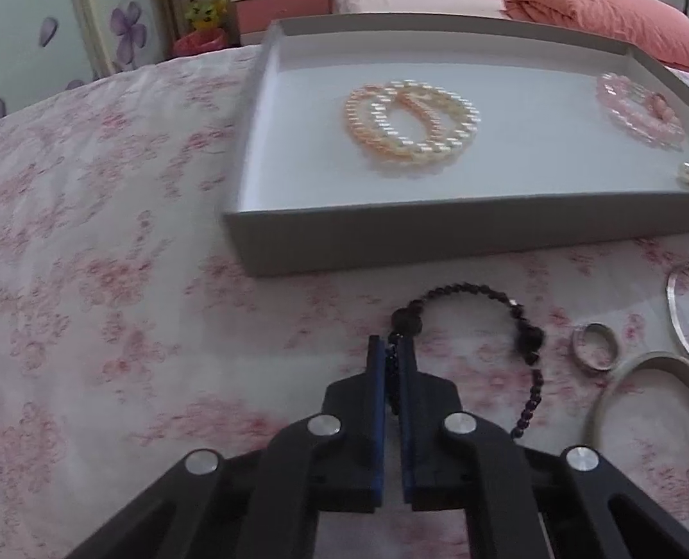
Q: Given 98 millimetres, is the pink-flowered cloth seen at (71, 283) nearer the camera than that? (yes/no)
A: No.
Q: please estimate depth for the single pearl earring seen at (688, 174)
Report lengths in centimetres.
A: 16.9 centimetres.
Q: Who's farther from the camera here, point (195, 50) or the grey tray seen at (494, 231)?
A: Point (195, 50).
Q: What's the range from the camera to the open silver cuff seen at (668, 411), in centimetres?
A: 10.6 centimetres.
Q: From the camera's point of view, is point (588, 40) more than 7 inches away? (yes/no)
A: Yes.
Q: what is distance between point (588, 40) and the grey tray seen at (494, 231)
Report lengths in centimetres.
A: 26.9 centimetres.
